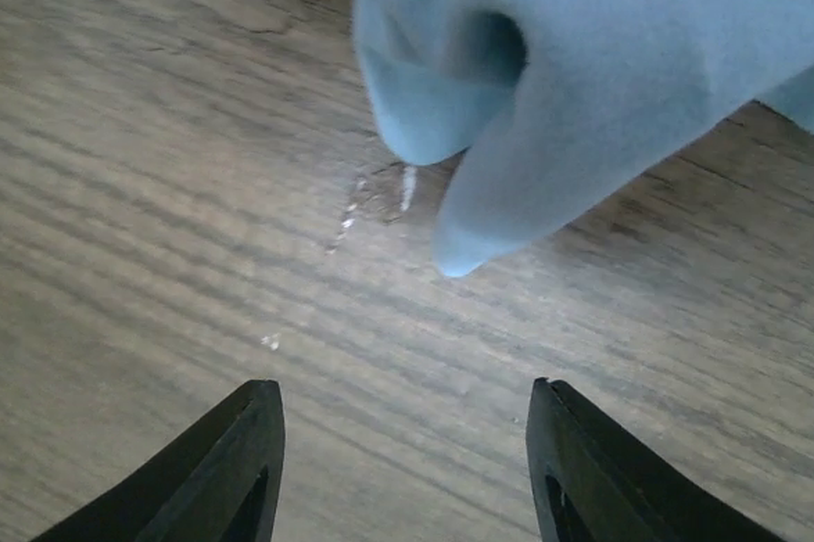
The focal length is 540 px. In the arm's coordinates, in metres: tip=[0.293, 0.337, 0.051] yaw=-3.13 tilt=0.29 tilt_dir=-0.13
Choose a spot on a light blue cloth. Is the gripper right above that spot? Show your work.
Light blue cloth: pixel (560, 31)
Spot straight below the gripper: (450, 304)
Offset right in the image ≈ 0.020 m
Offset up in the image ≈ 0.066 m
Image right, in the arm's axes = (cos(yaw), sin(yaw)) = (cos(-3.13), sin(-3.13)) = (-1.000, -0.012)
Image up, in the arm's axes = (-sin(yaw), cos(yaw)) = (0.012, -1.000)
Move = offset right * image right + offset up * image up = 0.020 * (-1.000, -0.012) + 0.066 * (0.012, -1.000) = (-0.019, -0.066) m
New position = tip + move = (0.293, 0.337) + (-0.019, -0.066) = (0.274, 0.271) m
Length of the move = sqrt((-0.019)^2 + (-0.066)^2) = 0.069 m
Lined up (within 0.02 m)? 0.069 >= 0.02, so no
